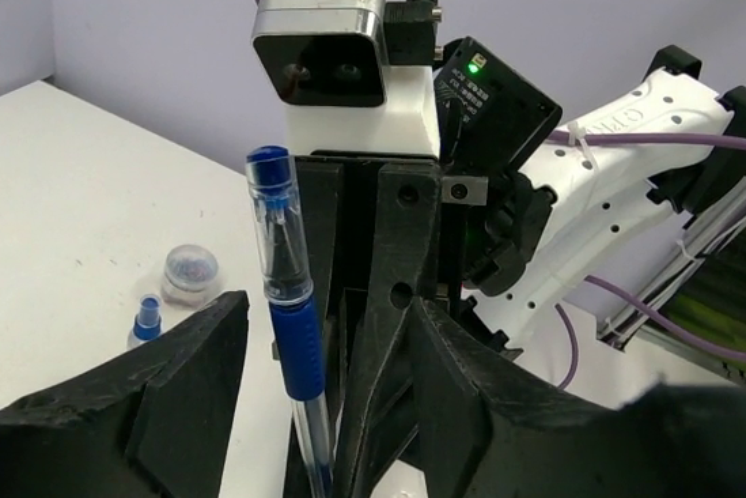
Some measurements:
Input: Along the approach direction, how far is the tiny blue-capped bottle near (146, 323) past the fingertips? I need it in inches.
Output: 6.2
